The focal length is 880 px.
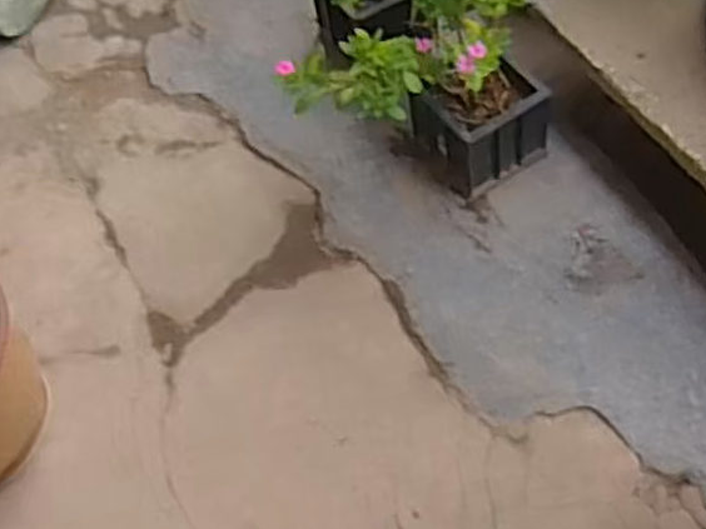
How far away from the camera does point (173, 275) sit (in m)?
1.534

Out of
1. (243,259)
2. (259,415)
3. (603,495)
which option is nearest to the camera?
(603,495)

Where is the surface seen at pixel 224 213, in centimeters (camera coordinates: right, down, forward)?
(-21.1, -9.3, 158.6)

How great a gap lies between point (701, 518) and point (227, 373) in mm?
738

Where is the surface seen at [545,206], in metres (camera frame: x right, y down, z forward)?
(0.338, -0.100, 1.497)

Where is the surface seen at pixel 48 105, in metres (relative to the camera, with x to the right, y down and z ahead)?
(-0.555, -0.305, 1.763)

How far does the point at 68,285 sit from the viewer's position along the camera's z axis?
5.067ft

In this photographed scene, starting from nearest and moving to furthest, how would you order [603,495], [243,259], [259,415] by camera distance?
[603,495] < [259,415] < [243,259]

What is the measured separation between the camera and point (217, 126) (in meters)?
1.682

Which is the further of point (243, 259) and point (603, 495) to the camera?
point (243, 259)

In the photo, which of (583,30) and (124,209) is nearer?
(583,30)

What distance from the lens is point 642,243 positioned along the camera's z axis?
143.3 cm

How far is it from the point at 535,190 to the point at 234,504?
0.692 metres

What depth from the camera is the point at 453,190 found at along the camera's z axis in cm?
153.2

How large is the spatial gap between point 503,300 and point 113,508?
63.6 cm

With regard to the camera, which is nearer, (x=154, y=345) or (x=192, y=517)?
(x=192, y=517)

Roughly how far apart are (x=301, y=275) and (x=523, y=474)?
485mm

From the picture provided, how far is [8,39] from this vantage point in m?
1.817

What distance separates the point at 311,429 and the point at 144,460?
237 mm

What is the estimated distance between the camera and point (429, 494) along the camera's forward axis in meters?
1.301

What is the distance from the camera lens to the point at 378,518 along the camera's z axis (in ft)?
4.239

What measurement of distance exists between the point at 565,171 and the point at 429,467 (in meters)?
0.569

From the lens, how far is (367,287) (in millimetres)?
1470
